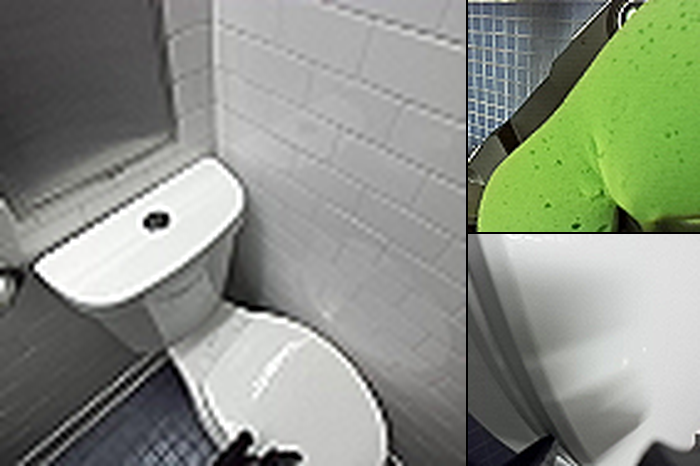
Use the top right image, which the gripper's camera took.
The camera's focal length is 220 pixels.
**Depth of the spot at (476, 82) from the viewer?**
From the lens, the spot at (476, 82) is about 864 mm away.

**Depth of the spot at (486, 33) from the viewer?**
From the lens, the spot at (486, 33) is about 776 mm away.

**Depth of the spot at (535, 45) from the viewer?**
From the lens, the spot at (535, 45) is about 689 mm away.

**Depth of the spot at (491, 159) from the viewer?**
From the lens, the spot at (491, 159) is about 480 mm away.

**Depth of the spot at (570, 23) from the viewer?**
From the lens, the spot at (570, 23) is about 618 mm away.

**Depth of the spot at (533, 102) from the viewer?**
From the lens, the spot at (533, 102) is about 458 mm away.

